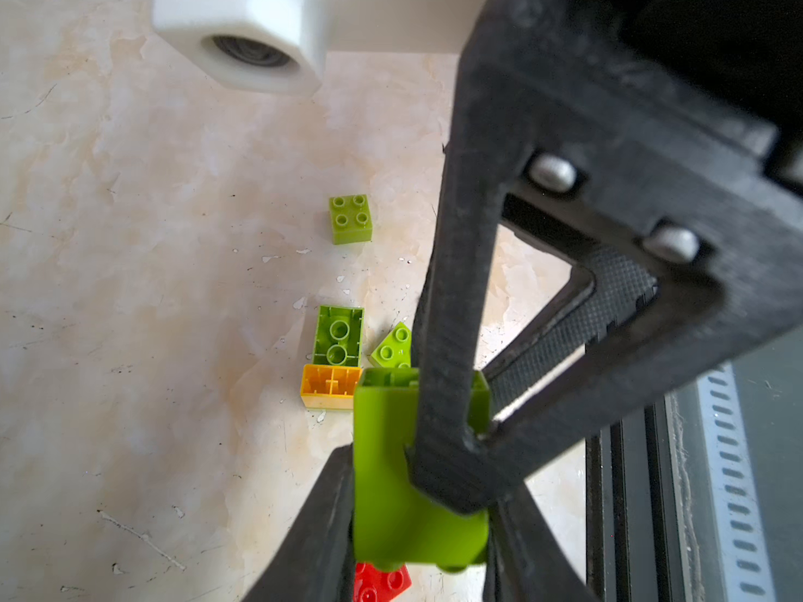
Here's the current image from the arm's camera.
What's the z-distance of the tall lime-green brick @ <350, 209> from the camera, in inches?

11.6 in

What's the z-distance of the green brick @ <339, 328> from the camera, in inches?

10.2 in

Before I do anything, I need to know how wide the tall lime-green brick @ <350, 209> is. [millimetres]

31 mm

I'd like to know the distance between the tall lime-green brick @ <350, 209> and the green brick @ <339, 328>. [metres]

0.092 m

